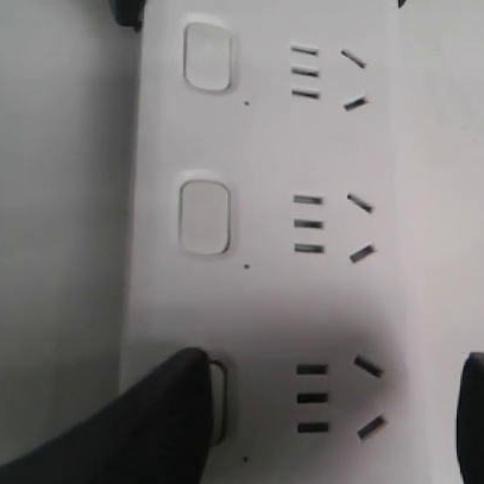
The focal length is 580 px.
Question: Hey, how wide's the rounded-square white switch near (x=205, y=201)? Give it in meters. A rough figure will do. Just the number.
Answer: 0.01

